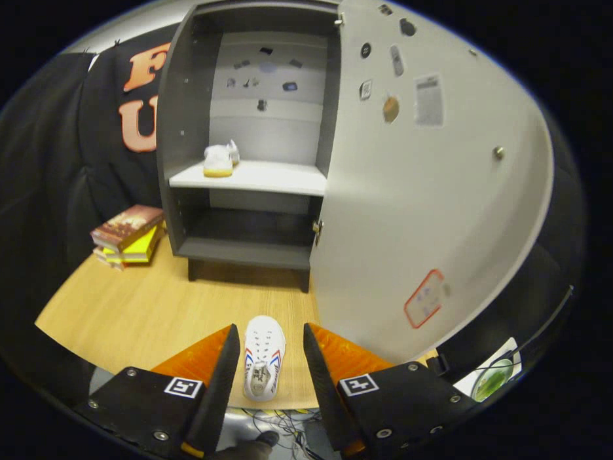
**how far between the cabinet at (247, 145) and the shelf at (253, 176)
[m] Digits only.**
0.206

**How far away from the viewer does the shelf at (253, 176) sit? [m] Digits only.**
0.435

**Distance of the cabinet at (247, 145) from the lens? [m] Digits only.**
0.564

